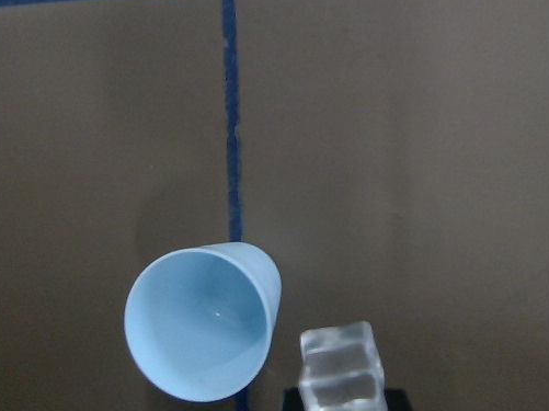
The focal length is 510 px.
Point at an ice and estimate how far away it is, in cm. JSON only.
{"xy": [342, 378], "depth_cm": 15.1}
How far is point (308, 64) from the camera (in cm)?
33.4
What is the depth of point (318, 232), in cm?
33.1
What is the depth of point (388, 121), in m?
0.325
